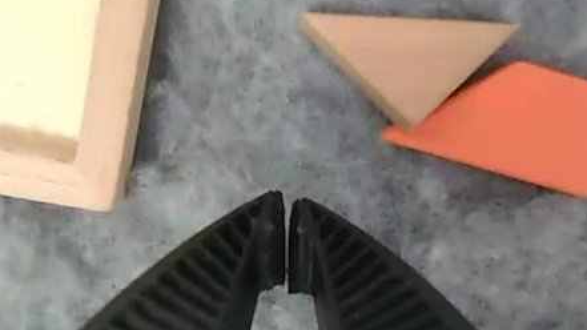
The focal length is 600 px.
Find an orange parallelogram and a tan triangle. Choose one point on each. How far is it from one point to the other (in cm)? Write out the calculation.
Orange parallelogram: at (555, 131), depth ≈ 13.6 cm
Tan triangle: at (407, 64), depth ≈ 13.0 cm
Offset across the image ≈ 3.7 cm
Depth offset = 13.6 - 13.0 = 0.6 cm
Straight-line distance = sqrt(offset across the image^2 + depth offset^2) = sqrt(3.7^2 + 0.6^2) = 3.7 cm
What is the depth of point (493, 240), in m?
0.146
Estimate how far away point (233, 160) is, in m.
0.143
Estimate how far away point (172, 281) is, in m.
0.099
